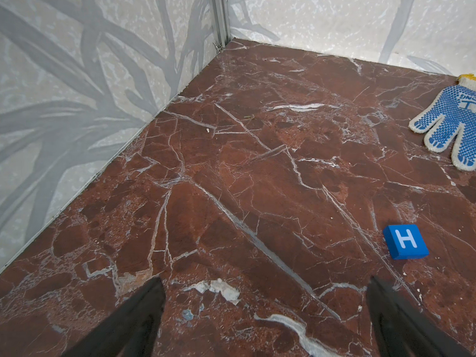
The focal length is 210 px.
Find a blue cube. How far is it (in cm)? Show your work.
Location: (406, 246)
Edges: (388, 247), (421, 236)
Apparent size = √((421 − 388)² + (247 − 236)²) = 35 px
Physical size ≈ 3.5 cm
Distance from the camera = focal length × physical size ÷ apparent size = 210 × 3.5 ÷ 35 = 21.0 cm
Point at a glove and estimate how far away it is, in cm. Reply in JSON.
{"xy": [471, 111], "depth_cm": 33.4}
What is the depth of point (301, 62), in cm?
44.2
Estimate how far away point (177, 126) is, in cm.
33.7
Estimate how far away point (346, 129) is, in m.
0.325
